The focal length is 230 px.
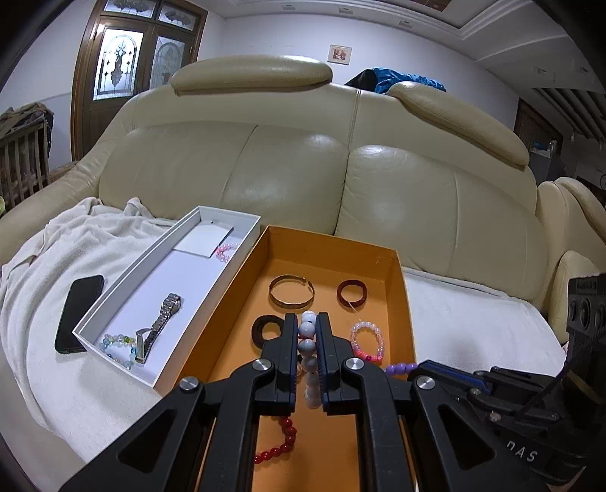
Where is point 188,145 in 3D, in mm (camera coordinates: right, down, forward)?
(-276, -279, 466)

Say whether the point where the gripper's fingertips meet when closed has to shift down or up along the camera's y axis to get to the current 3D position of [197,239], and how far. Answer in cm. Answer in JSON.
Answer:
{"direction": "up", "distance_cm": 7.0}

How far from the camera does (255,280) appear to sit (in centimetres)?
32.3

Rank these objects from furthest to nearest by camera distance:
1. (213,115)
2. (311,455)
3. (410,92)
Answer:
(213,115)
(410,92)
(311,455)

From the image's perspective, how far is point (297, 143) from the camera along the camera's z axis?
47.8 centimetres

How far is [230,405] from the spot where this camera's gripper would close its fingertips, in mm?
77

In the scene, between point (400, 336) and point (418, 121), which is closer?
point (400, 336)

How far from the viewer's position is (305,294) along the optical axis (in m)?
0.315

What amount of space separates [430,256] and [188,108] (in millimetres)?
769

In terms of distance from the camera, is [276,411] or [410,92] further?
[410,92]

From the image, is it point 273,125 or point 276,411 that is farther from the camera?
point 273,125

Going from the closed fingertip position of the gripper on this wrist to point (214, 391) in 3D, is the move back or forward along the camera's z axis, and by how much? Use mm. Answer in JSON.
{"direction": "back", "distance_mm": 62}

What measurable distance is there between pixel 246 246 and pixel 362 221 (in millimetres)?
234

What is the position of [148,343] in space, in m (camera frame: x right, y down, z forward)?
(-0.175, 0.095, 0.209)

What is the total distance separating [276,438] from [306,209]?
39.5cm

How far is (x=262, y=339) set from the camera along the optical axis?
0.797 feet

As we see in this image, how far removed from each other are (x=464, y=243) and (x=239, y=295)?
17.35 inches

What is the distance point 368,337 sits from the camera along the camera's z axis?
267mm

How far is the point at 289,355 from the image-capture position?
8.4cm

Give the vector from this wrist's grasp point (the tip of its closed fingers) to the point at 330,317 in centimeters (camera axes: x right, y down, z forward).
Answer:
(3.5, 3.8, 15.7)

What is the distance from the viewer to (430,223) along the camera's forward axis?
413mm

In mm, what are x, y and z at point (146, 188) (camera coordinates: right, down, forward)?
(-378, -172, 450)

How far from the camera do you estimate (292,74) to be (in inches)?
18.85

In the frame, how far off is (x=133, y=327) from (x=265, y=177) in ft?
1.192

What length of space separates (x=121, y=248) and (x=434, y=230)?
607mm

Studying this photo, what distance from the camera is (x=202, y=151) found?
1.506 ft

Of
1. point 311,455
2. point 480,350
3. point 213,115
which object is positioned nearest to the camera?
point 311,455
